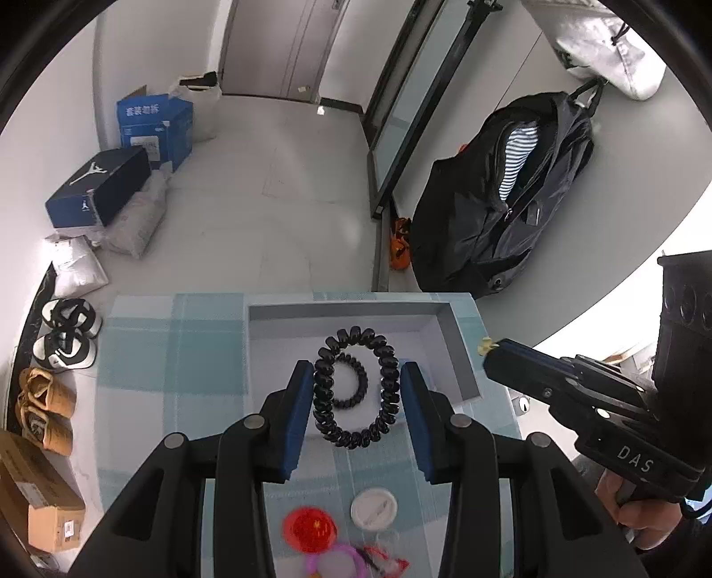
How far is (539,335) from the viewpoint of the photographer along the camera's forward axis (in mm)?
415

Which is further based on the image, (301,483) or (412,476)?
(412,476)

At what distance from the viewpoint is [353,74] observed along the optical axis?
158.4cm

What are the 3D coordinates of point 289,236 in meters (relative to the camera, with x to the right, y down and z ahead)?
(-0.228, -0.231, 0.911)

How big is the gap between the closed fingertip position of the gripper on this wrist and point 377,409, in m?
0.127

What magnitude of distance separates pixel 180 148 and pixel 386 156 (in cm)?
95.2

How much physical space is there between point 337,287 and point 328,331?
24.01 inches

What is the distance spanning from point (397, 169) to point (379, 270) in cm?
37.0

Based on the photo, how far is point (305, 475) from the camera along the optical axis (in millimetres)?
192

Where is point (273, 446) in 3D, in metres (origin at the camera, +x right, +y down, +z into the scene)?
(-0.024, 0.042, 0.070)

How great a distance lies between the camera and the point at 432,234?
503 mm

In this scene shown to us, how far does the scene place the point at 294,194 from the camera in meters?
1.042

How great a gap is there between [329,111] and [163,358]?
85.14 inches

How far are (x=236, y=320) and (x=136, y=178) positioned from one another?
84.5 cm

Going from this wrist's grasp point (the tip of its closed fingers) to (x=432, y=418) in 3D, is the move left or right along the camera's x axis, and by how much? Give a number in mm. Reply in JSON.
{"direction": "right", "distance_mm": 25}

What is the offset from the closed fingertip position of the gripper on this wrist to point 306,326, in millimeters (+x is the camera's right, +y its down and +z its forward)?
(-42, -14, 105)

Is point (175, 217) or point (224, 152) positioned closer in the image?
point (175, 217)

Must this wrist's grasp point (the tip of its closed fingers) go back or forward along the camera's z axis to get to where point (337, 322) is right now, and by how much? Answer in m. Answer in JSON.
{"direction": "forward", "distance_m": 0.110}

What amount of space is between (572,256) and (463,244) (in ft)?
0.651

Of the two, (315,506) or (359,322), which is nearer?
(315,506)

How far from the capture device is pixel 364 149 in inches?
58.13

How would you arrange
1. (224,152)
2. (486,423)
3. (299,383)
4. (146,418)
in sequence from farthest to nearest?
(224,152), (486,423), (146,418), (299,383)

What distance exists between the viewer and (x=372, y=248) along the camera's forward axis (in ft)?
3.254

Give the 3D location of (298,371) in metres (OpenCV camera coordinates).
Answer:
(-0.023, 0.028, 0.108)

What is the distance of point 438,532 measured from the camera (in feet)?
0.611

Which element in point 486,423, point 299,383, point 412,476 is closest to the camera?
point 299,383

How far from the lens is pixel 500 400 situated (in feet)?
0.937
